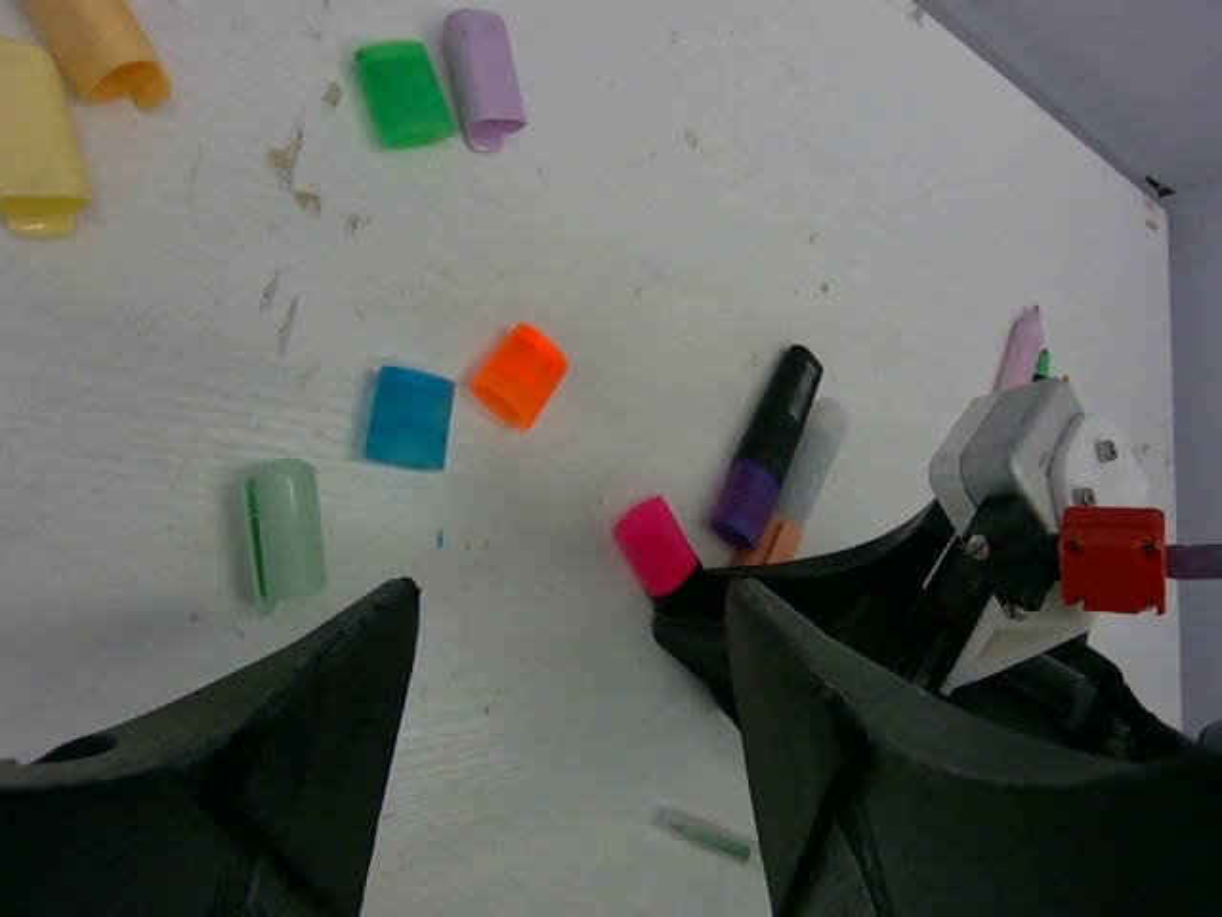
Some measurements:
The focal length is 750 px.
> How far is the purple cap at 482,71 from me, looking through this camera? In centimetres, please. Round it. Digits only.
26
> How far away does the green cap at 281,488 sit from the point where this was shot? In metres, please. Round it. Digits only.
0.21
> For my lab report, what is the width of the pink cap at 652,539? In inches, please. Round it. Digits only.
1
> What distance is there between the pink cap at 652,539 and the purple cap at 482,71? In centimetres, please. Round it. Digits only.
18
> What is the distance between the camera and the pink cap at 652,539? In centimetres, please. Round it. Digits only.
29
